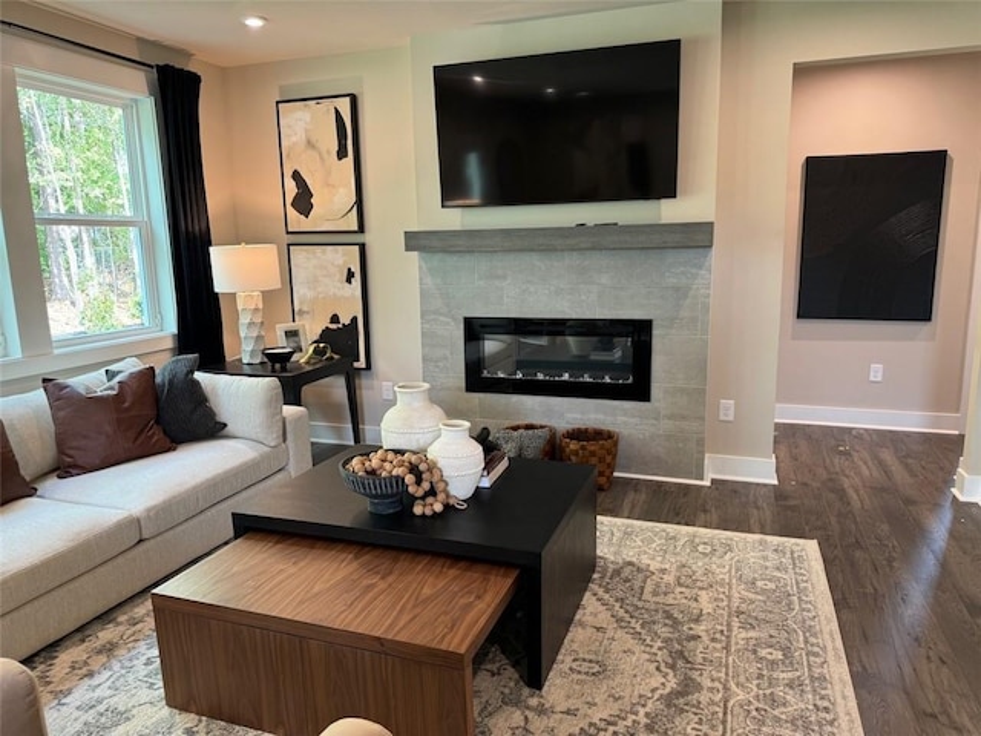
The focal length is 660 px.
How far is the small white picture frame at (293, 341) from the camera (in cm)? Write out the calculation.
Endpoints: (293, 322), (293, 359)
Physical size ≈ 23.1 cm
Apparent size = 359 − 322 = 37 px
Distance = focal length × physical size / apparent size = 660 × 23.1 / 37 = 412.1 cm
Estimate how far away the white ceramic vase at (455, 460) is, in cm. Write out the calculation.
Endpoints: (455, 419), (455, 498)
Physical size ≈ 25.9 cm
Apparent size = 498 − 419 = 79 px
Distance = focal length × physical size / apparent size = 660 × 25.9 / 79 = 216.4 cm
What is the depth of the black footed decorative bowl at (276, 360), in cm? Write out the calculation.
Endpoints: (262, 352), (295, 352)
Physical size ≈ 19.3 cm
Apparent size = 295 − 262 = 33 px
Distance = focal length × physical size / apparent size = 660 × 19.3 / 33 = 386.0 cm
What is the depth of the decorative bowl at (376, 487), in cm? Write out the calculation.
Endpoints: (340, 467), (406, 504)
Physical size ≈ 23.9 cm
Apparent size = √((406 − 340)² + (504 − 467)²) = 76 px
Distance = focal length × physical size / apparent size = 660 × 23.9 / 76 = 207.6 cm
